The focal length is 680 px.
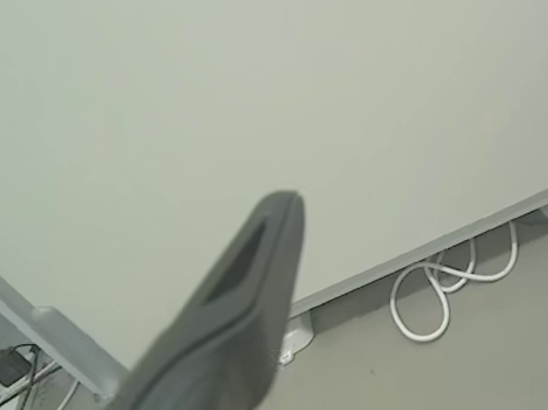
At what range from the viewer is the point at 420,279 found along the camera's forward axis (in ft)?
3.109

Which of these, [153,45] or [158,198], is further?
[158,198]

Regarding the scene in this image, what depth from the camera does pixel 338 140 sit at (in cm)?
79.7

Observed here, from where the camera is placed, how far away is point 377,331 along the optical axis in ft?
3.030

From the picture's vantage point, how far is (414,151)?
78.7 cm

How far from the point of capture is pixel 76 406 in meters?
1.290

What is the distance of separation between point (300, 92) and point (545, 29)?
0.926ft

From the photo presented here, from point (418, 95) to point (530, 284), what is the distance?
0.279 metres

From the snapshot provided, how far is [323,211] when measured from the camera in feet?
2.805

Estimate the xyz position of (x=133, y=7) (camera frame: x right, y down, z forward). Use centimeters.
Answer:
(-14.4, -20.9, 75.2)

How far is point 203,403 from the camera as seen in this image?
7.9 centimetres

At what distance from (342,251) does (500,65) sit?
32.6 centimetres

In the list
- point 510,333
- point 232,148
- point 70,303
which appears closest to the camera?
point 510,333

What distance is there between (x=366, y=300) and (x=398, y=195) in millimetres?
229

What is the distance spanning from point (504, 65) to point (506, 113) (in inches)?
2.36

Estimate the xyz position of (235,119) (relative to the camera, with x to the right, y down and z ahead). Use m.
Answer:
(-0.043, -0.099, 0.808)

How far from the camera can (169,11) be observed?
746mm

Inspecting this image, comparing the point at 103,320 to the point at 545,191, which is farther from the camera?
the point at 103,320

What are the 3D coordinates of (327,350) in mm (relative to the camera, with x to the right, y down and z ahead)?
(75, 205, 966)

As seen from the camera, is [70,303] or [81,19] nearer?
[81,19]

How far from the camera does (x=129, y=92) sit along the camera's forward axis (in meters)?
0.812

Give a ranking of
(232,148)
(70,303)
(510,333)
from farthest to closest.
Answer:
(70,303)
(232,148)
(510,333)

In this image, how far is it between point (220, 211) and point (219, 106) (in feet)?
0.487
